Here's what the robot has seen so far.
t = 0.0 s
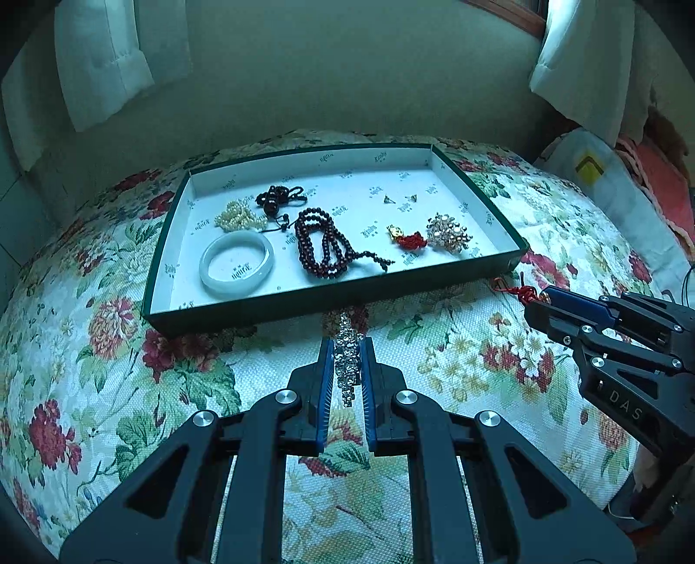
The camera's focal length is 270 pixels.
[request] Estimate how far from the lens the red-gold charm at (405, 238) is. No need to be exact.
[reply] Around 238 millimetres
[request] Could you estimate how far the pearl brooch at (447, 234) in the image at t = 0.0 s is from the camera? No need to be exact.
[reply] Around 240 millimetres
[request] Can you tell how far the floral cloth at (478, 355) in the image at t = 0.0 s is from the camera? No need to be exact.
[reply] Around 182 millimetres
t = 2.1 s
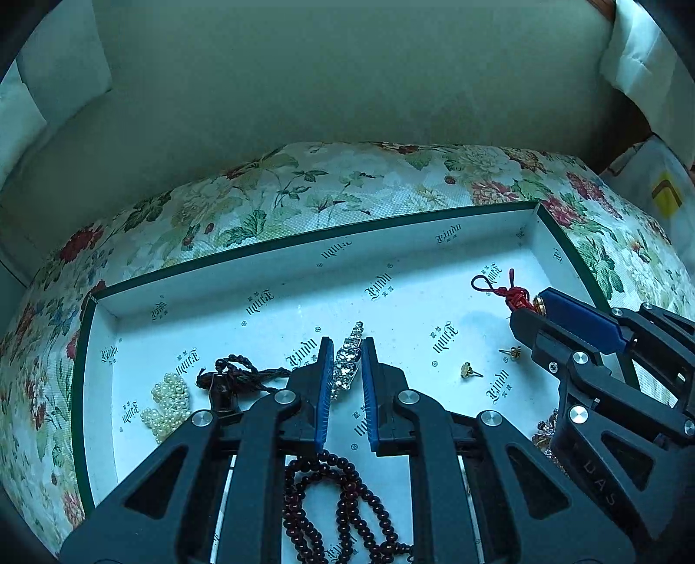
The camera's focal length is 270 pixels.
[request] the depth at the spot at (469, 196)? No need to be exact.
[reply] Around 232 millimetres
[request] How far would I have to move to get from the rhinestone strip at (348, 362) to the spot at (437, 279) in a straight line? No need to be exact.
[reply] Around 76 millimetres
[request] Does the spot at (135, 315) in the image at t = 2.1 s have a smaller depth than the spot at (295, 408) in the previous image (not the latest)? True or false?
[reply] False
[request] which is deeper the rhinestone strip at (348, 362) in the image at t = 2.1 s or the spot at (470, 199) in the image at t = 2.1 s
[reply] The spot at (470, 199) in the image at t = 2.1 s
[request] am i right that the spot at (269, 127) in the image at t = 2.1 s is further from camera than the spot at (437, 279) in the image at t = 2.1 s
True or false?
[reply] True
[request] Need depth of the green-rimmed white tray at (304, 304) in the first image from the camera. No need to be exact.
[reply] Around 185 millimetres
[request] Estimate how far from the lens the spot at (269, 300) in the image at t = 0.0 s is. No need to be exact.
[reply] Around 170 millimetres
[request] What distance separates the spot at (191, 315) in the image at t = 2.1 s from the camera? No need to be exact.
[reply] Around 150 millimetres
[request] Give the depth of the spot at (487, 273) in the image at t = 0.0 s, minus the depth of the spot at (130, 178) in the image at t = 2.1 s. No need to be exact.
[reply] -36 millimetres
